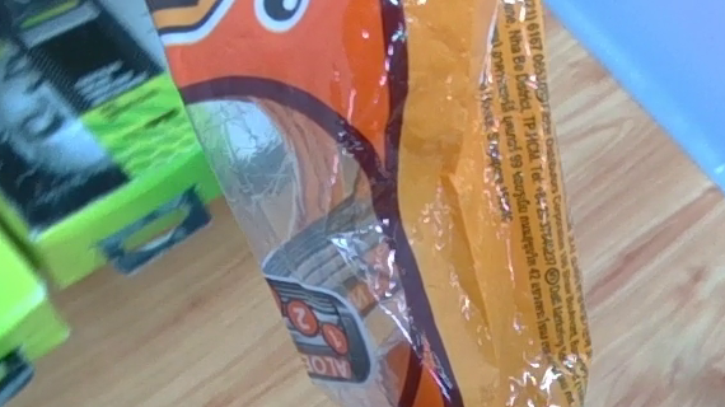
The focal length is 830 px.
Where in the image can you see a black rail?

I can't see the black rail here.

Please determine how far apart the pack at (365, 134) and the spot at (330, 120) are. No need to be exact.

Estimated: 4 millimetres.

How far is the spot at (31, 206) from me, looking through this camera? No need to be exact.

About 391 millimetres.

